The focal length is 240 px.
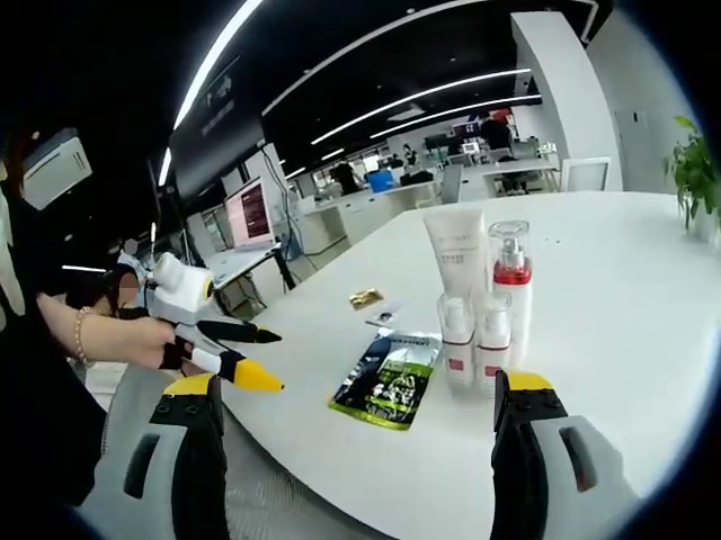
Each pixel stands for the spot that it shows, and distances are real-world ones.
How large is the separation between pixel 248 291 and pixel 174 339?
212.9 centimetres

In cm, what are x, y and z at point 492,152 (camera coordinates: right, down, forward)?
(218.8, -191.5, 304.7)

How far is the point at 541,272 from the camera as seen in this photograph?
1.151 ft

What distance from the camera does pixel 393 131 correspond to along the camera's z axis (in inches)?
189.67

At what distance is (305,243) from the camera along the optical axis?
152.49 inches

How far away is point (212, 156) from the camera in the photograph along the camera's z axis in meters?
0.640

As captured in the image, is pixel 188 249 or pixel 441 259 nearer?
pixel 441 259

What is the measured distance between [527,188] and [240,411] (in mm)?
3623

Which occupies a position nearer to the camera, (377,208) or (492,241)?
(492,241)

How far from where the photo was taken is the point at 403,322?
1.282ft

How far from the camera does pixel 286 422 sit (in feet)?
0.856

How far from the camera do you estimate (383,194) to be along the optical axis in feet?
8.836

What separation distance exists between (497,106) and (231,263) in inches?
240.10

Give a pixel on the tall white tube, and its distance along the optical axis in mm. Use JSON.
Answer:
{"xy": [457, 257], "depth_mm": 212}

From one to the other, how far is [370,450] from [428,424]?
6.7cm

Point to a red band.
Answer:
(510, 280)

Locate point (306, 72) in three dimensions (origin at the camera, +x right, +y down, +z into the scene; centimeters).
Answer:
(-66.7, -263.6, 229.3)

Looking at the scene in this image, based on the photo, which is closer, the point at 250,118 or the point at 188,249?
the point at 250,118

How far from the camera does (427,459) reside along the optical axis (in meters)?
0.166
